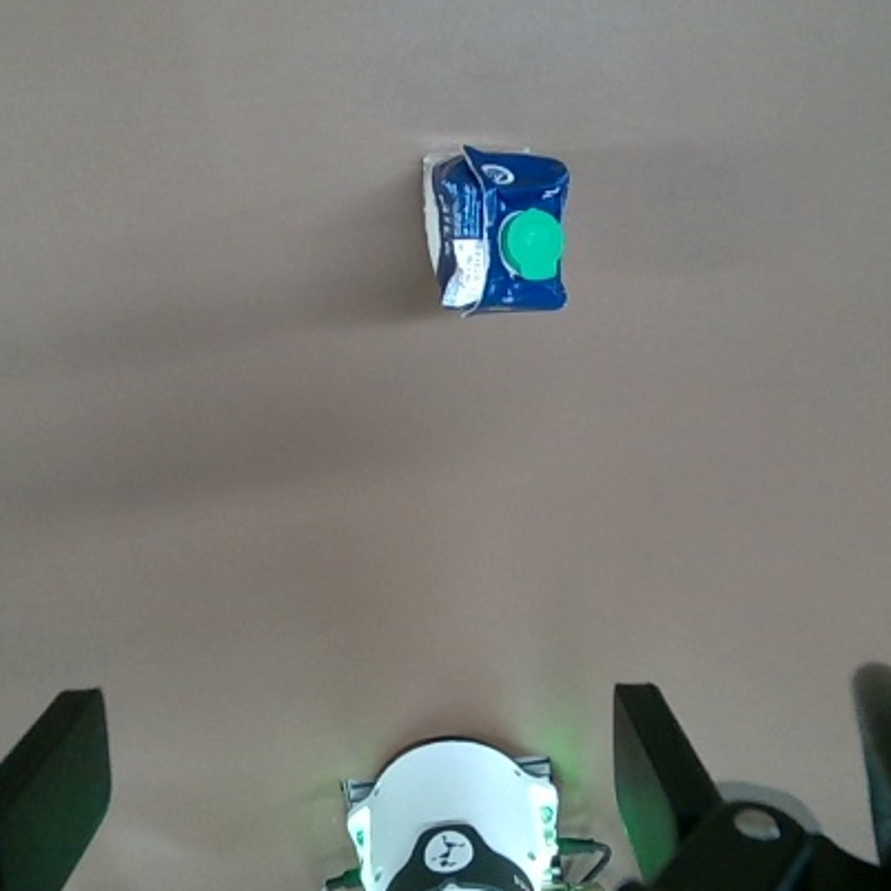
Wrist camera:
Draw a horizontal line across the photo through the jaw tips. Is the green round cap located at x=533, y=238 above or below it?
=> above
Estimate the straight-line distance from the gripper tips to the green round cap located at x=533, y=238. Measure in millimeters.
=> ~304 mm
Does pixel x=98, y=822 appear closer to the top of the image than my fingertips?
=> no
